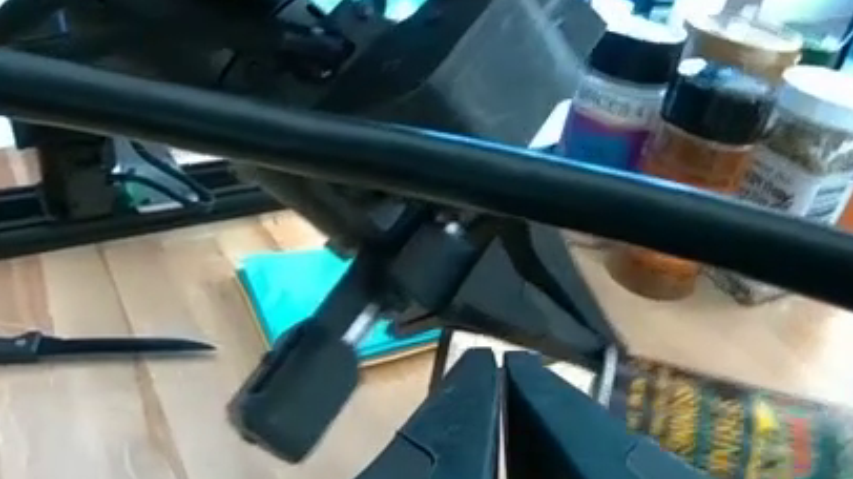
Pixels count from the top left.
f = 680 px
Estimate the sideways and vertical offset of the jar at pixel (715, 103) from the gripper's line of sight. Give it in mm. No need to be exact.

right by 104, then up by 18

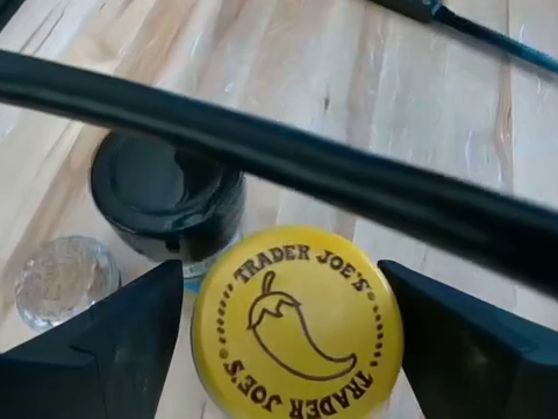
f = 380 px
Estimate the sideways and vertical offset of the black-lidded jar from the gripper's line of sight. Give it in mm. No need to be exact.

left by 31, then up by 25

